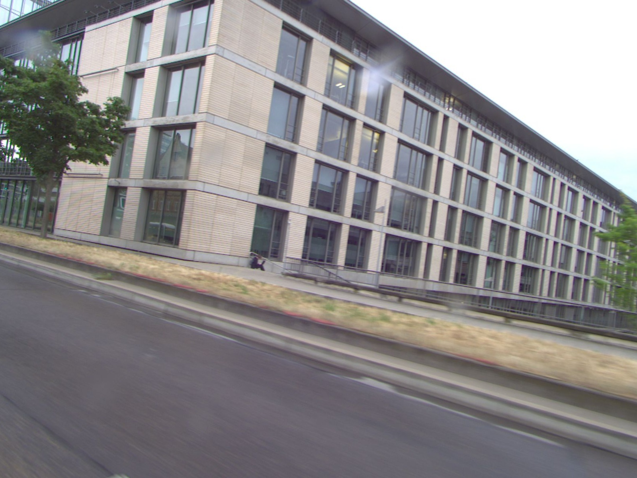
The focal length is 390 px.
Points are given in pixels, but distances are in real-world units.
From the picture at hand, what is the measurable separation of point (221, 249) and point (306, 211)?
6295mm

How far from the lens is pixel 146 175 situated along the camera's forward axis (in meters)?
24.4

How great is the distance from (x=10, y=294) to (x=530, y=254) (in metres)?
49.0

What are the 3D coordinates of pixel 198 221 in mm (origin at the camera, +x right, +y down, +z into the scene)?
(-6571, -930, 21737)

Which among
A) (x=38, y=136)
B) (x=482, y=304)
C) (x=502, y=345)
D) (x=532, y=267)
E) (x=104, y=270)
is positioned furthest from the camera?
(x=532, y=267)

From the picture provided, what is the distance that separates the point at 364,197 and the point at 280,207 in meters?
7.70

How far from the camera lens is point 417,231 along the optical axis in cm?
3406

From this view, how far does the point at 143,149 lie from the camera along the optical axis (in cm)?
2462

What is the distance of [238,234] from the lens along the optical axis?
76.1 ft

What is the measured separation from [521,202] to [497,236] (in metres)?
5.93

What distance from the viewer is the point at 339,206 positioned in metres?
32.8

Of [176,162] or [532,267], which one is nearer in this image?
[176,162]

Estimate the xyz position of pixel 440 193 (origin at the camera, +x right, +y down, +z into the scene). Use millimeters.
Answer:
(10692, -3796, 34262)

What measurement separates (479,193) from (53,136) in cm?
3463

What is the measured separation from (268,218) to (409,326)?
18037 mm

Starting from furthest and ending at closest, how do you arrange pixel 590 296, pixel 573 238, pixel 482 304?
pixel 590 296 → pixel 573 238 → pixel 482 304

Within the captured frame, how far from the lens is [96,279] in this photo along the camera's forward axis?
873 cm

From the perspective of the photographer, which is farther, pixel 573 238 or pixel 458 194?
pixel 573 238

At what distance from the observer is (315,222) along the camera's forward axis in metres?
28.6

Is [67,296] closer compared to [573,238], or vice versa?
[67,296]

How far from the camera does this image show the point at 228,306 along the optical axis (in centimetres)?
698

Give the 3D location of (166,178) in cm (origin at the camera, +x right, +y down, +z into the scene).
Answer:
(-896, -342, 2362)

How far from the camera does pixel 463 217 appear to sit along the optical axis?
37319mm
